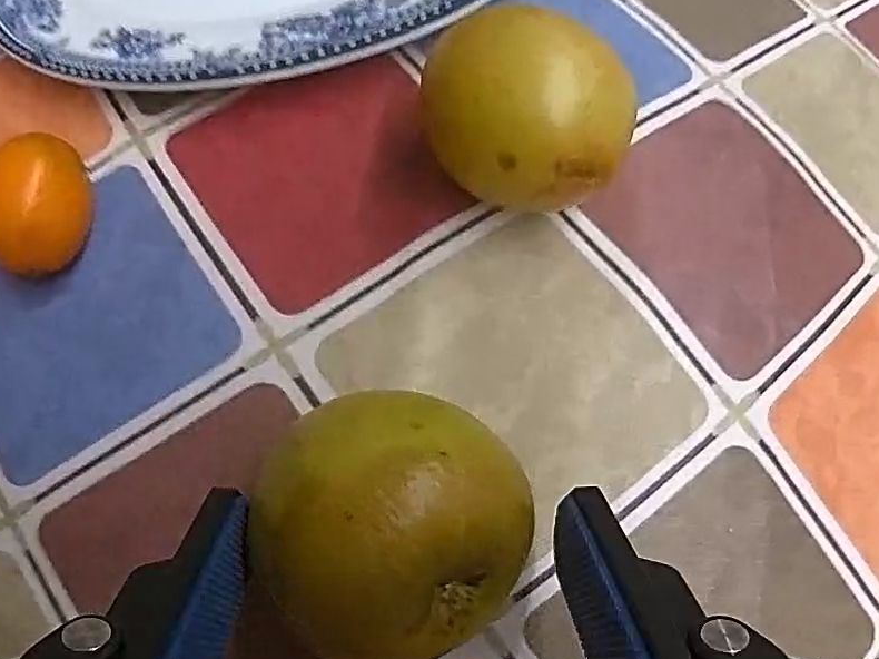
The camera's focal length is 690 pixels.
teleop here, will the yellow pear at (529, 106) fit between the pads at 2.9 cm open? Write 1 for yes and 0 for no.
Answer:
0
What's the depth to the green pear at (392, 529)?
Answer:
Looks like 9.6 cm.
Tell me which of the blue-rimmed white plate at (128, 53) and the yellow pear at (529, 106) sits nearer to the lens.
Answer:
The yellow pear is closest.
